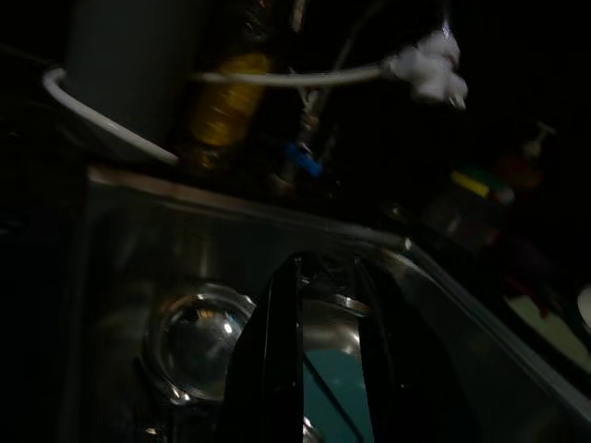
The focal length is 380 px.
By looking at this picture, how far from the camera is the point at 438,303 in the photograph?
1.814ft

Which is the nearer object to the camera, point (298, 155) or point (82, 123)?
point (82, 123)

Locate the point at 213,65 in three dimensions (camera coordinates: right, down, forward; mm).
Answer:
(-95, -172, 436)

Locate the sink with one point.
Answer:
[119,241]

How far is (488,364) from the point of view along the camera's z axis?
0.473 m

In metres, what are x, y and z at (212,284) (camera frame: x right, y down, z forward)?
(-0.112, 0.095, 0.508)

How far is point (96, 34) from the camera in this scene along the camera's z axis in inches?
13.87

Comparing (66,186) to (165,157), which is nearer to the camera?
(66,186)

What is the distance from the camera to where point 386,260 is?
598mm

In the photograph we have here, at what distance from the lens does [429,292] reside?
0.569m

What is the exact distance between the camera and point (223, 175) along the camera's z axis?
0.478m

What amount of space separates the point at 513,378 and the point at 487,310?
0.297 ft

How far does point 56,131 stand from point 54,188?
0.399ft

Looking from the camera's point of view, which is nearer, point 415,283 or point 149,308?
point 149,308

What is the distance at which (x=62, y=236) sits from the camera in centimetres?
24.9

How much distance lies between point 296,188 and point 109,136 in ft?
0.862

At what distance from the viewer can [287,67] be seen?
0.484m

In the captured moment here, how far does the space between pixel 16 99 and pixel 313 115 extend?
34.3cm
